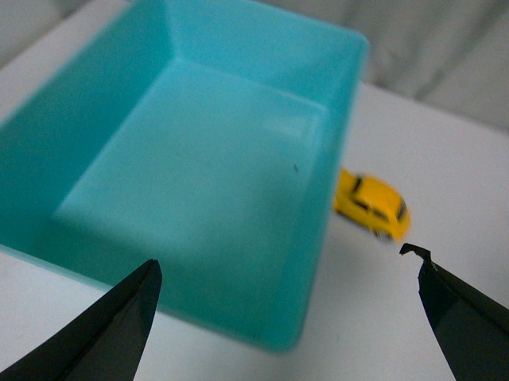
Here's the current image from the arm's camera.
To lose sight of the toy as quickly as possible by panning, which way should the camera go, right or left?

left

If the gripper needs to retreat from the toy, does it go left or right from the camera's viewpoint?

left

